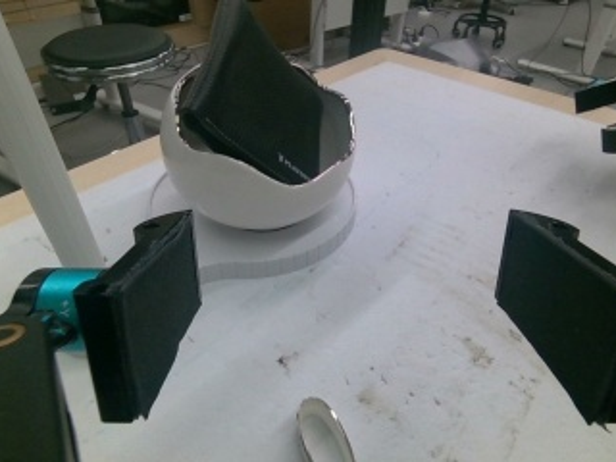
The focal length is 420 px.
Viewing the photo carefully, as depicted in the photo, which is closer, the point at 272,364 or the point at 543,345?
the point at 543,345

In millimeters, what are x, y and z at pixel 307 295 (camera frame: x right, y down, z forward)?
(-1, 43, 282)

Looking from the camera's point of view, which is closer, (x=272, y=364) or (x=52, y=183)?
(x=52, y=183)

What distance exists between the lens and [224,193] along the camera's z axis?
257mm

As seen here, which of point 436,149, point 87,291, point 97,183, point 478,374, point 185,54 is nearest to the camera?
point 87,291

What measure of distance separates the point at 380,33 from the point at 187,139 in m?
1.284

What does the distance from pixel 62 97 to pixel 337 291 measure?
205.3cm

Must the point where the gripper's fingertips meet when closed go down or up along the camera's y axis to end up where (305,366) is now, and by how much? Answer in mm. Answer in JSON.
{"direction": "down", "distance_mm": 71}

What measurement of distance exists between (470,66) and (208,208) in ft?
6.454

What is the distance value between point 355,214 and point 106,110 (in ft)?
6.295

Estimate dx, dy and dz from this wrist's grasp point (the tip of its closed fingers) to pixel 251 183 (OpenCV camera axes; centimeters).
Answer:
(-4.4, -3.5, 13.5)

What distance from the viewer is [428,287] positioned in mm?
292

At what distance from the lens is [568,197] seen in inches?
15.23

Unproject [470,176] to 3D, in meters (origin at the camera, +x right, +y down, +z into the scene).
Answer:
(0.159, -0.054, 0.407)

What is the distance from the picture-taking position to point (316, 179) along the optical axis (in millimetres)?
264

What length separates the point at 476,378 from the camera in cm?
23.9

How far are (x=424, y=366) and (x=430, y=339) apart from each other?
2.0cm

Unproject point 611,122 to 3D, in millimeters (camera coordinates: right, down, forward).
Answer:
(399, -143, 542)

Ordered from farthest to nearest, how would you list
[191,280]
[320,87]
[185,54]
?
[185,54]
[320,87]
[191,280]

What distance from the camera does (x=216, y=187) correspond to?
0.255 metres

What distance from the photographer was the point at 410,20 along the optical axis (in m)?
3.112

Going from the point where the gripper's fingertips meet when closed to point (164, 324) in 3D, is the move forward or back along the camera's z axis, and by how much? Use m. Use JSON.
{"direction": "back", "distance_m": 0.030}

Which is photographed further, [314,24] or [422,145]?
[314,24]

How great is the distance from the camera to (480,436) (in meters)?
0.213

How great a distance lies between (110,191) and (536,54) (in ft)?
10.032

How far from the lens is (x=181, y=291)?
0.092 m

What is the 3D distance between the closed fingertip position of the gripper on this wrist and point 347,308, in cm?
16.7
